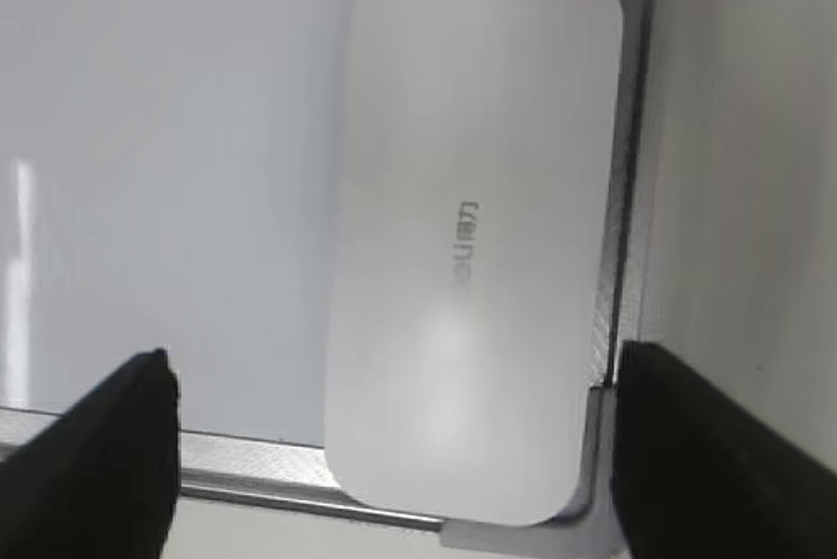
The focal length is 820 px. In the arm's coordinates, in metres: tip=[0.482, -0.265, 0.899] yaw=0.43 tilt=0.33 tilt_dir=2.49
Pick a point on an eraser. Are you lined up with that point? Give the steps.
Eraser: pixel (468, 237)
Where the gripper would land: (437, 291)
Error right in the image ≈ 0.007 m
Error up in the image ≈ 0.013 m
Image right, in the arm's axes = (cos(yaw), sin(yaw)) = (cos(0.43), sin(0.43)) = (0.909, 0.417)
Image up, in the arm's axes = (-sin(yaw), cos(yaw)) = (-0.417, 0.909)
Move = error right × image right + error up × image up = 0.007 × (0.909, 0.417) + 0.013 × (-0.417, 0.909) = (0.001, 0.015) m
Target = tip + move = (0.482, -0.265) + (0.001, 0.015) = (0.483, -0.250) m
Length of the move = √(0.001² + 0.015²) = 0.015 m
Lined up (within 0.02 m)? 0.015 < 0.02, so yes
